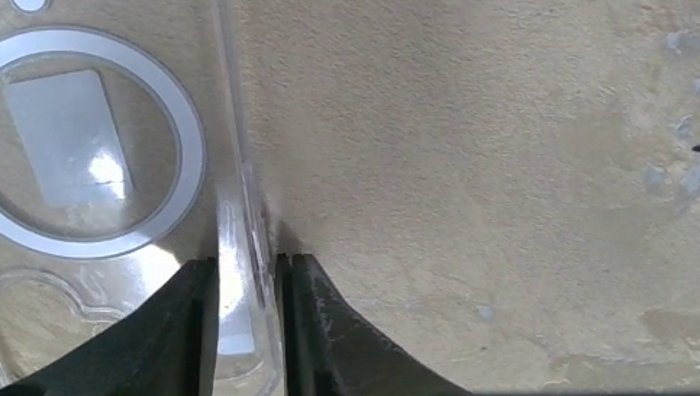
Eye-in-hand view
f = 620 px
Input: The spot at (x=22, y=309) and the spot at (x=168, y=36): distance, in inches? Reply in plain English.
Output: A straight line from the spot at (x=22, y=309) to the spot at (x=168, y=36) would be 3.2 inches long.
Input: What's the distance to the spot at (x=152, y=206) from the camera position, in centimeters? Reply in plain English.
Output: The spot at (x=152, y=206) has a depth from the camera of 13.9 centimeters.
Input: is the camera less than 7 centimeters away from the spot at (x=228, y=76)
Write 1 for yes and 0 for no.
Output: 0
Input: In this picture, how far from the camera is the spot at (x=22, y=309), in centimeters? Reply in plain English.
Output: Measured from the camera, the spot at (x=22, y=309) is 14.9 centimeters away.
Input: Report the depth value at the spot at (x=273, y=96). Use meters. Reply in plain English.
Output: The spot at (x=273, y=96) sits 0.130 meters from the camera.
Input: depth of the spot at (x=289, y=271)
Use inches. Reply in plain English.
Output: In this image, the depth of the spot at (x=289, y=271) is roughly 5.3 inches.
